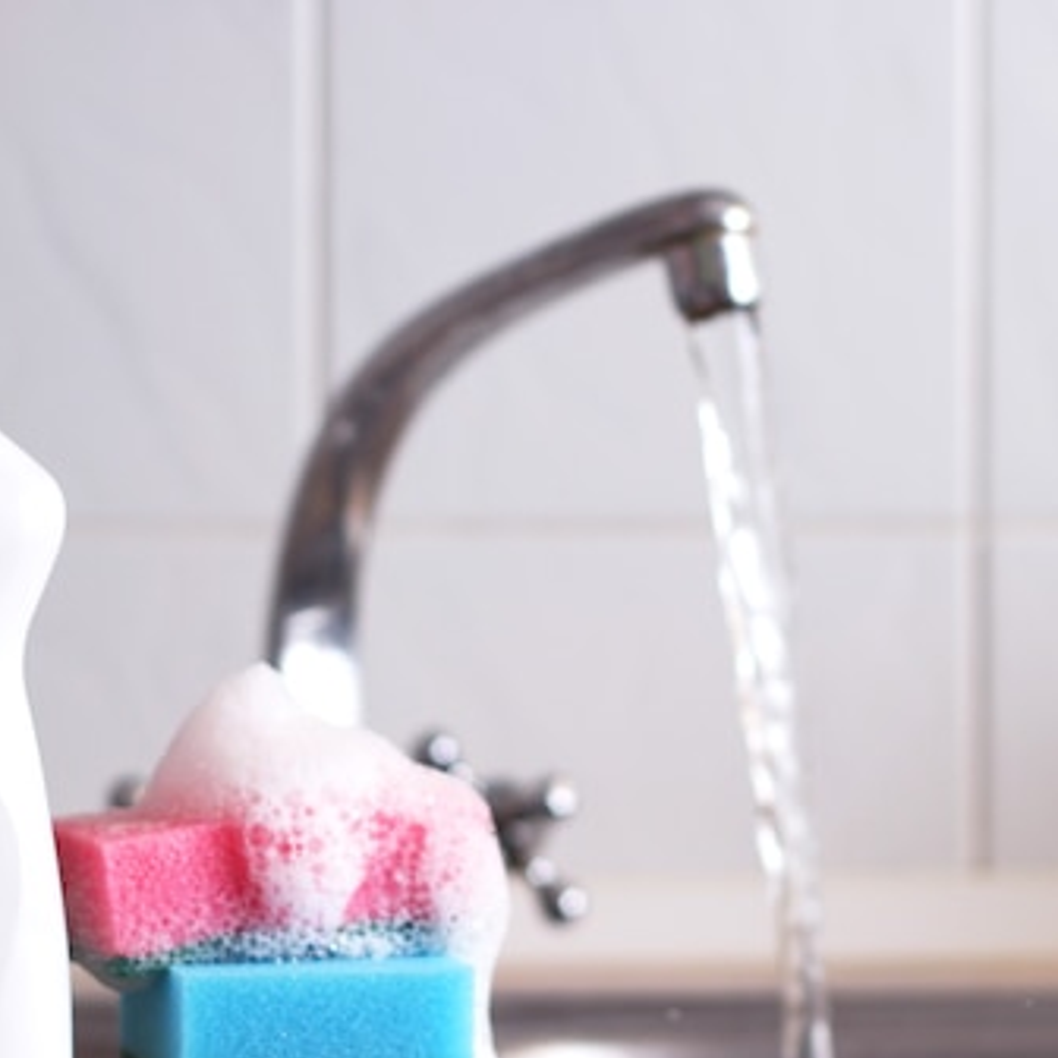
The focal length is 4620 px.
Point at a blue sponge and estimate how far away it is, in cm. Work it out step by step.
Pixel: (303, 1034)
Endpoints: (121, 1037), (470, 1031)
Apparent span = √((470 − 121)² + (1037 − 1031)²) = 349 px
Physical span ≈ 7.6 cm
Distance from the camera = focal length × physical span / apparent span = 4620 × 7.6 / 349 = 100.6 cm
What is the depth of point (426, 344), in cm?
147.2
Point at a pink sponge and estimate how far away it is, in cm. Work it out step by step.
Pixel: (221, 895)
Endpoints: (64, 892), (432, 892)
Apparent span = 432 − 64 = 368 px
Physical span ≈ 8.2 cm
Distance from the camera = focal length × physical span / apparent span = 4620 × 8.2 / 368 = 102.9 cm
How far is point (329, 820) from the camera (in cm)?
102.8
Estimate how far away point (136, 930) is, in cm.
101.9
